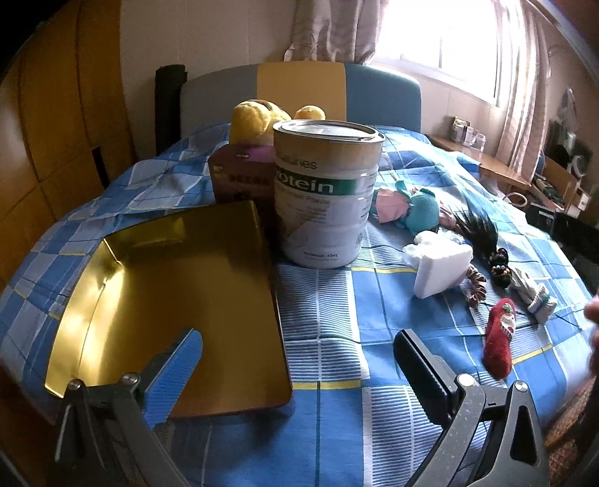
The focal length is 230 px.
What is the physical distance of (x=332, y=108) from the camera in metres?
0.794

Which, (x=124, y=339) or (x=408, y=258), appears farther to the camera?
(x=408, y=258)

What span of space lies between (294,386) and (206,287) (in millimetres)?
160

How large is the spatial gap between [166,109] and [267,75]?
1.718ft

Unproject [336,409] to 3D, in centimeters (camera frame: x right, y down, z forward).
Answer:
(3.2, 12.4, 16.3)

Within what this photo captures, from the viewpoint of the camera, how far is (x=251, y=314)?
9.44 inches

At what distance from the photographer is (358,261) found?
305 millimetres

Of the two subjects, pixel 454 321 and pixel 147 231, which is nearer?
pixel 454 321

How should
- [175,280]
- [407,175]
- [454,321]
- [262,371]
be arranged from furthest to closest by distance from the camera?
[407,175], [175,280], [454,321], [262,371]

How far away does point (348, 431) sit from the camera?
0.148 meters

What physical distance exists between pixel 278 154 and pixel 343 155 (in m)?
0.070

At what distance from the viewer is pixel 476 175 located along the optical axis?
710 mm

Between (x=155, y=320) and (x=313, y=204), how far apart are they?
0.744 ft

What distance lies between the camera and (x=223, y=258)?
0.301 m

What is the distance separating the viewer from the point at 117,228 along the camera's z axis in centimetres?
38.0

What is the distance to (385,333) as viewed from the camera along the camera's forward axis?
219 mm

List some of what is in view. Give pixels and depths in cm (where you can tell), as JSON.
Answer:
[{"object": "white sponge block", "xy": [441, 268], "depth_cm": 23.1}, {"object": "white sock", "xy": [538, 298]}, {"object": "maroon box", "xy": [243, 180], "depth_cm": 29.6}, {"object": "empty gold tin tray", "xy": [157, 299], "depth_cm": 25.4}, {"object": "tall white protein powder can", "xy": [325, 194], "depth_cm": 22.2}]

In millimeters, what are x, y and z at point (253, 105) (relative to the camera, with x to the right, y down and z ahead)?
(-58, -206, 248)
